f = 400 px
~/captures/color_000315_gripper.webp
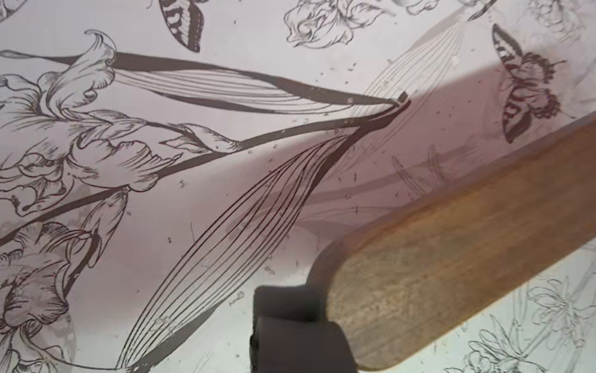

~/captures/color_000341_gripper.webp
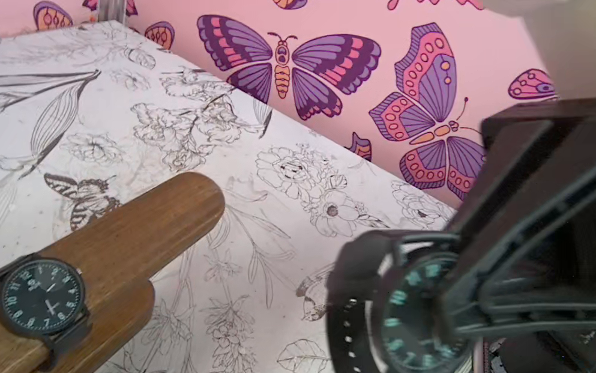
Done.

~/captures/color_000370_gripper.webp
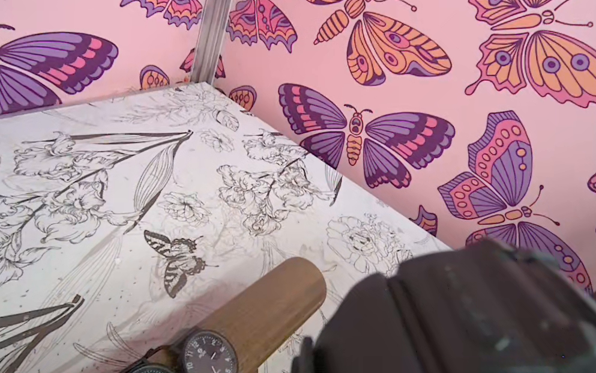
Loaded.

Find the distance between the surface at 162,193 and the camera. About 51.4 cm.
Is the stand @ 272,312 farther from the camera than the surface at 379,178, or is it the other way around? The surface at 379,178.
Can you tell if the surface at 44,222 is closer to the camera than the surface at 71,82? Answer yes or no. Yes.
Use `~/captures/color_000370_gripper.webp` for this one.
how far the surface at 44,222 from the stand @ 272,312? About 26.2 cm.
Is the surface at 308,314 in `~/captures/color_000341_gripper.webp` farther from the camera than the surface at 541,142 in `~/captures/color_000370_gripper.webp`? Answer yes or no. No.
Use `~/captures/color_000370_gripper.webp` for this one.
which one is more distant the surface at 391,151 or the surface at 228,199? The surface at 391,151.
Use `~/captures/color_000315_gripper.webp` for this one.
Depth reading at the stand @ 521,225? About 17.4 cm.
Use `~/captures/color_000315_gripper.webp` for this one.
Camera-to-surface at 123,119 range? About 23.8 cm.
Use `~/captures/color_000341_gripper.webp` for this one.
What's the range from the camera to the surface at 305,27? About 65.2 cm.
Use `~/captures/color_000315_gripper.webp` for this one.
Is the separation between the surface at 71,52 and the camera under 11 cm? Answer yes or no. No.
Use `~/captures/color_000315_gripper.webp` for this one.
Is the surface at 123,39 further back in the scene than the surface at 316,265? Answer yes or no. Yes.
